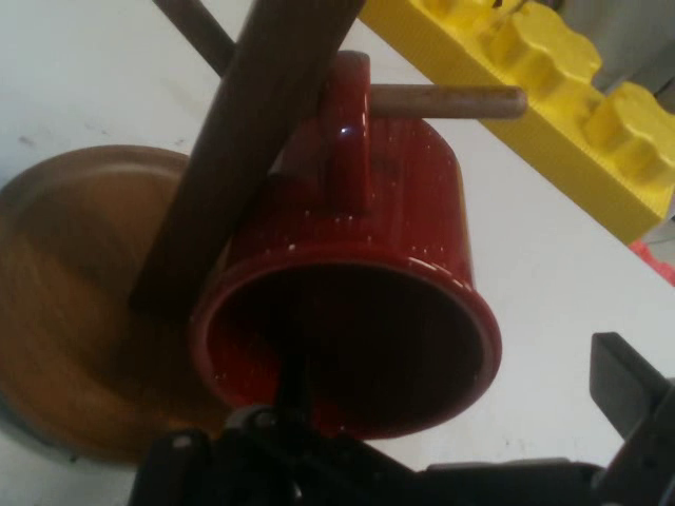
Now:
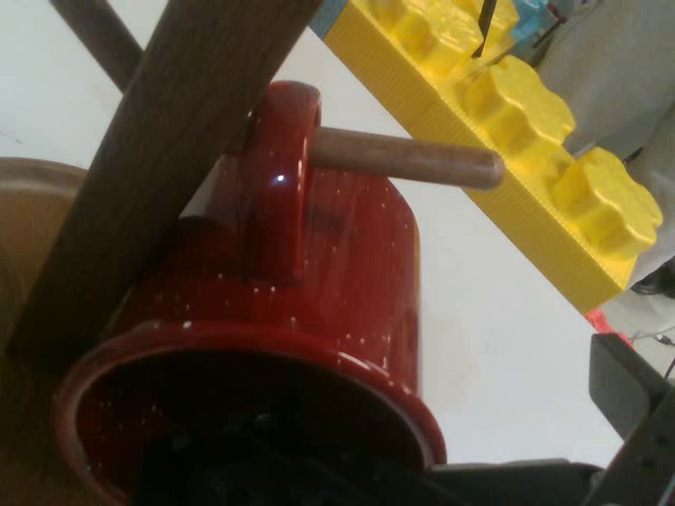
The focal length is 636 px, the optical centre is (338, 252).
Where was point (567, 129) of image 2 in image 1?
[594, 66]
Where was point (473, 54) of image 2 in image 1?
[493, 4]
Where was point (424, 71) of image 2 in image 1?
[447, 27]
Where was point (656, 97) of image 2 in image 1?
out of view
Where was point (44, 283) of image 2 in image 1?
[163, 238]
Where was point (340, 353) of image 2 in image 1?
[410, 258]
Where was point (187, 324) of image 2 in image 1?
[291, 246]
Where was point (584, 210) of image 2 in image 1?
[618, 145]
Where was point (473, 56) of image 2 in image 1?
[494, 6]
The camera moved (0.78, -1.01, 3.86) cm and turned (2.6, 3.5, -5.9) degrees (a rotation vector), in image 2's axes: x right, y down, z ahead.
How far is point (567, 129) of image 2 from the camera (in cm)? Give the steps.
In image 1: (594, 66)
Lens distortion: small
Without the rotation = (594, 66) rotated by (-2.6, -3.5, 5.9) degrees = (563, 125)
Parallax in x = 563 - 567 = -4 px, too small to triangulate
Estimated depth: about 76.4 cm
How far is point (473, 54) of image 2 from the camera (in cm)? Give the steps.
In image 1: (493, 4)
Lens distortion: small
Without the rotation = (493, 4) rotated by (-2.6, -3.5, 5.9) degrees = (473, 54)
Parallax in x = 473 - 473 = 0 px, too small to triangulate
Estimated depth: about 82.6 cm
